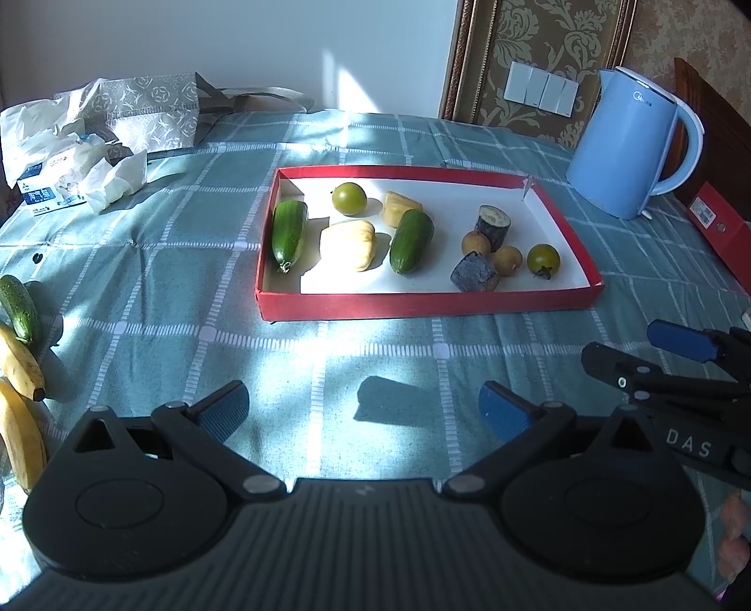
If the arm must grab whichever item is horizontally nearer the left edge of the image, which does it take, the small cucumber at pixel column 413, row 236 or the blue kettle at pixel column 624, row 145?
The small cucumber.

If the gripper were lined up over the blue kettle at pixel column 624, row 145 but meant to reach the small cucumber at pixel column 413, row 236, which way should it shift in the image, right or left?
Left.

